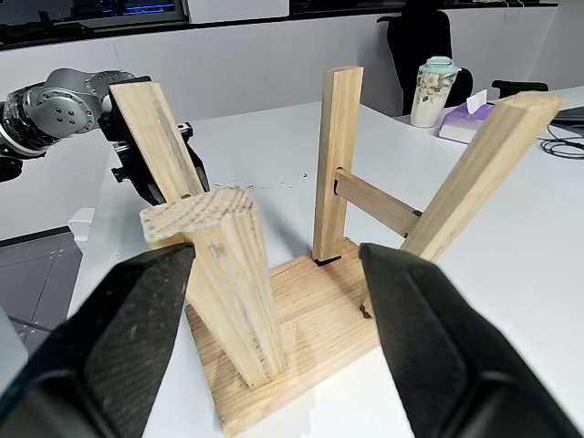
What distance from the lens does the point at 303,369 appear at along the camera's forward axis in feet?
0.795

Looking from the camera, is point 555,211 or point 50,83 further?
point 555,211

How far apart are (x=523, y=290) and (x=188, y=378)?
0.372m

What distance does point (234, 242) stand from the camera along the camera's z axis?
129mm

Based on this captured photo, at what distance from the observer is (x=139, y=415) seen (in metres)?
0.065

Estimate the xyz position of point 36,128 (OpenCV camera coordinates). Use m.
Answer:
(-0.281, -0.119, 0.306)

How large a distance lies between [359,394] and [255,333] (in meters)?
0.129

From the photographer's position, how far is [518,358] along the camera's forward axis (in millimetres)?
51

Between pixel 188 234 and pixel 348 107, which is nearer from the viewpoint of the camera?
pixel 188 234

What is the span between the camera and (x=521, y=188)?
0.466 m

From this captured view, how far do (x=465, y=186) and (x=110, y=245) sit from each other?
1.485 feet

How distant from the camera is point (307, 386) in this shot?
0.246 meters

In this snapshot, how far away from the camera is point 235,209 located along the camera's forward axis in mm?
126

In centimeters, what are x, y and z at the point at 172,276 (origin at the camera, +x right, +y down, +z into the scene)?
(-3.5, 1.3, 8.5)

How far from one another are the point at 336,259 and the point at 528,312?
20.9 centimetres

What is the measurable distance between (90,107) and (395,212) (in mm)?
326

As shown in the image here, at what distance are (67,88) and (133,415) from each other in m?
0.353

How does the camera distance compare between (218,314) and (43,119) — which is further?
(43,119)

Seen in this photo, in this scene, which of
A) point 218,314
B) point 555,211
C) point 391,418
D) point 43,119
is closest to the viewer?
point 218,314

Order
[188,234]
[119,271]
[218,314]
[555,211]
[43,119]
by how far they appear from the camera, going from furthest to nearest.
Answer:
[555,211]
[43,119]
[218,314]
[188,234]
[119,271]

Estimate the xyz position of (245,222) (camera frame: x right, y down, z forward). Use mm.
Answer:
(-20, -6, 128)

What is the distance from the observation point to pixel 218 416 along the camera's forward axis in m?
0.234

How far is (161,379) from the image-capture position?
76 millimetres
